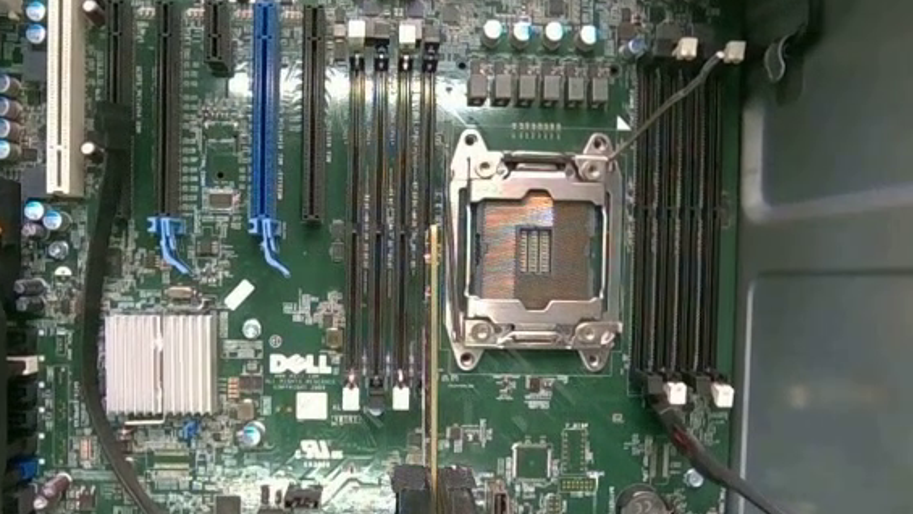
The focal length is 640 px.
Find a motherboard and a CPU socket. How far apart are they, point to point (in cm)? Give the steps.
Motherboard: pixel (387, 256), depth ≈ 27.4 cm
CPU socket: pixel (534, 219), depth ≈ 27.5 cm
Difference across the image ≈ 6.5 cm
Depth difference = 27.5 - 27.4 = 0.1 cm
Total distance = √(difference across the image² + depth difference²) = √(6.5² + 0.1²) = 6.5 cm
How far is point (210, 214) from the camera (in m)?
0.273
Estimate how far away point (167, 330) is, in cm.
26.9
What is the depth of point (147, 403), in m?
0.269
